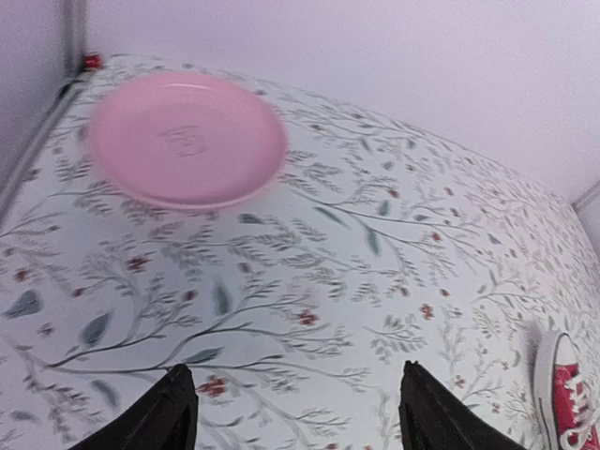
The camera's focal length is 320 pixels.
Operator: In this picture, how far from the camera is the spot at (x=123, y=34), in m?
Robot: About 0.339 m from the camera.
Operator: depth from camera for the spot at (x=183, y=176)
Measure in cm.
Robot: I'd estimate 27.5 cm.
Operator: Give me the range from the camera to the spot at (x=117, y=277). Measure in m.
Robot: That's 0.208 m.
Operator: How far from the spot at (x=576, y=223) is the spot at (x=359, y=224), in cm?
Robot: Looks like 72.5 cm.
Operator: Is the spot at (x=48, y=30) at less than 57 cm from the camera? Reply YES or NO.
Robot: YES.
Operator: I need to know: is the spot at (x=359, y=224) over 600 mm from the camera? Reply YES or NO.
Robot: NO.
